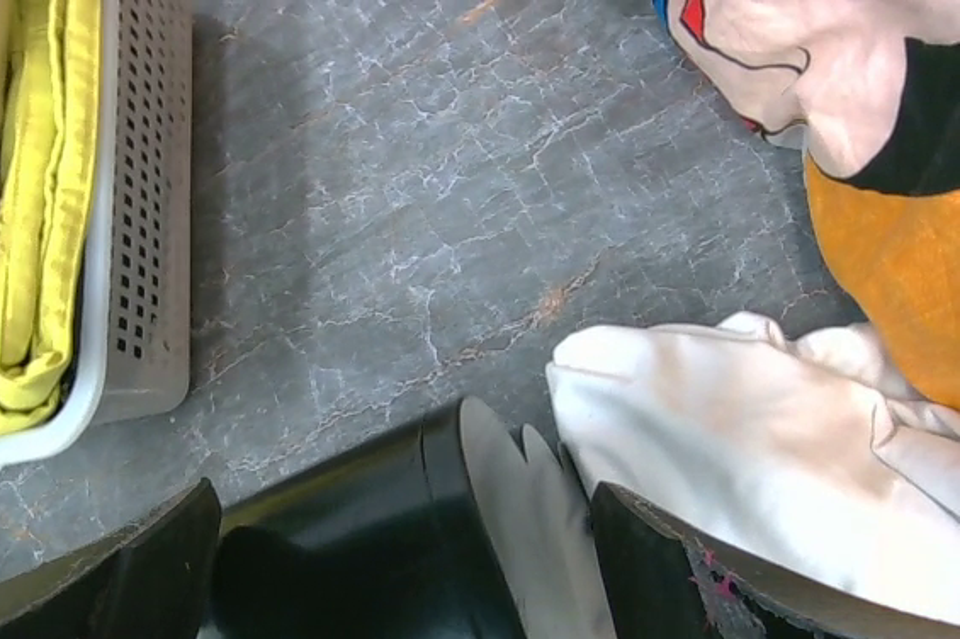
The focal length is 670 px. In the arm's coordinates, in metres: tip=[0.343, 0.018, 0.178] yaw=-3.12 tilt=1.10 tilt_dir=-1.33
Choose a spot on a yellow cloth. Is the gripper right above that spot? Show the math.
Yellow cloth: at (51, 114)
Going straight down, the gripper lands at: (404, 502)
Gap right in the image: about -0.184 m
Gap up in the image: about 0.173 m
Image right, in the arm's axes = (cos(yaw), sin(yaw)) = (cos(-3.12), sin(-3.12)) = (-1.000, -0.022)
Image up, in the arm's axes = (-sin(yaw), cos(yaw)) = (0.022, -1.000)
Move = gap right * image right + gap up * image up = -0.184 * (-1.000, -0.022) + 0.173 * (0.022, -1.000) = (0.188, -0.169) m
Goal = tip + move = (0.343, 0.018) + (0.188, -0.169) = (0.531, -0.151) m
Distance to move = sqrt(0.188^2 + (-0.169)^2) = 0.253 m
Lined up (within 0.02 m)? 0.253 >= 0.02, so no
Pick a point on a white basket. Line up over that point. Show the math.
White basket: at (131, 374)
Going straight down, the gripper lands at: (404, 502)
Gap right in the image: about -0.181 m
Gap up in the image: about 0.068 m
Image right, in the arm's axes = (cos(yaw), sin(yaw)) = (cos(-3.12), sin(-3.12)) = (-1.000, -0.022)
Image up, in the arm's axes = (-sin(yaw), cos(yaw)) = (0.022, -1.000)
Move = gap right * image right + gap up * image up = -0.181 * (-1.000, -0.022) + 0.068 * (0.022, -1.000) = (0.182, -0.064) m
Goal = tip + move = (0.343, 0.018) + (0.182, -0.064) = (0.525, -0.046) m
Distance to move = sqrt(0.182^2 + (-0.064)^2) = 0.193 m
Lined up before the move (within 0.02 m)? 0.193 >= 0.02, so no
